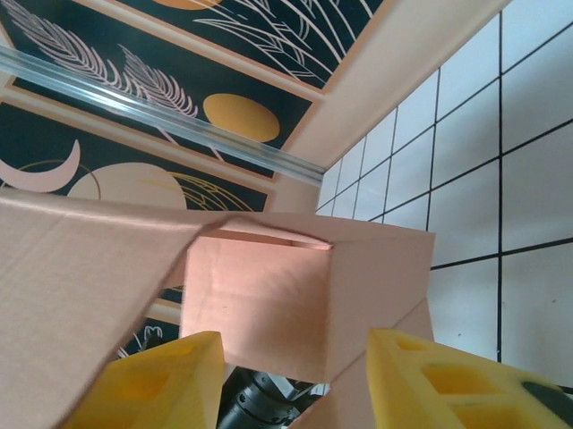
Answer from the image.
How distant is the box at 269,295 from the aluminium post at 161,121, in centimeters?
82.9 cm
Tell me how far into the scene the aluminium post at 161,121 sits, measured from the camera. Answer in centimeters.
84.1 cm
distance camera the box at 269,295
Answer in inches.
4.3 in
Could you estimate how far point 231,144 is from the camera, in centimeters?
87.2 cm
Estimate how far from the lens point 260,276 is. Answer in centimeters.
11.0 cm
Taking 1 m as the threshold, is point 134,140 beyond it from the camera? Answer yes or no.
no
